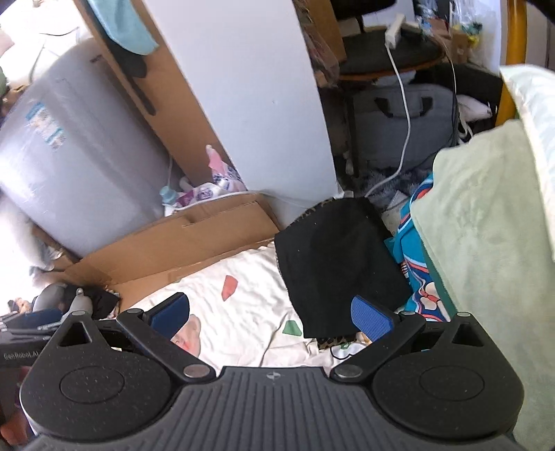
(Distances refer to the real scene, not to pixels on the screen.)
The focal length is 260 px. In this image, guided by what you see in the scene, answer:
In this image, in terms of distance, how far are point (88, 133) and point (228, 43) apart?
44.3 cm

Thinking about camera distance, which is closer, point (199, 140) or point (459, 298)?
point (459, 298)

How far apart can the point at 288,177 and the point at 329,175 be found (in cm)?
11.8

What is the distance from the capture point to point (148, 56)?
0.543 meters

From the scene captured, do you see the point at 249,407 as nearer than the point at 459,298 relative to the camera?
Yes

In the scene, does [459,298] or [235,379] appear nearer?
[235,379]

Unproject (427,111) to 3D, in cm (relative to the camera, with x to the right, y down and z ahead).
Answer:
(48.6, -40.0, 65.0)

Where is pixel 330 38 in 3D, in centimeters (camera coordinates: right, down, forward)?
(13.1, -47.3, 47.4)

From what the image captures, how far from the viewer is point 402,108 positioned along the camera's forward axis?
664 mm

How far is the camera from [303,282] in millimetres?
620

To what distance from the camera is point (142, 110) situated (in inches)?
27.04

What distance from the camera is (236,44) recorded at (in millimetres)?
375

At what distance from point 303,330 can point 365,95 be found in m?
0.694

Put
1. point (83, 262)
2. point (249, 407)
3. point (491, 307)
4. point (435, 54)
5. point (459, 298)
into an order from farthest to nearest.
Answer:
point (83, 262), point (435, 54), point (459, 298), point (491, 307), point (249, 407)

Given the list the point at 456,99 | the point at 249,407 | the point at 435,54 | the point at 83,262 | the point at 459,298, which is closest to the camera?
the point at 249,407

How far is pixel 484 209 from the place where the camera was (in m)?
0.229

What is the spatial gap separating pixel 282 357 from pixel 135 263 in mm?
628

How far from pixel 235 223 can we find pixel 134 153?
16.33 inches

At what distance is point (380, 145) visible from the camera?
0.776 meters

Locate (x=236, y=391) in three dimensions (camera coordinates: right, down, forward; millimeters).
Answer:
(-9, 35, 49)

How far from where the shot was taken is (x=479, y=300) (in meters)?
0.237

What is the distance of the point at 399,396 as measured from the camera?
0.044 meters

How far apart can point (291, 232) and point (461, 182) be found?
0.475 meters
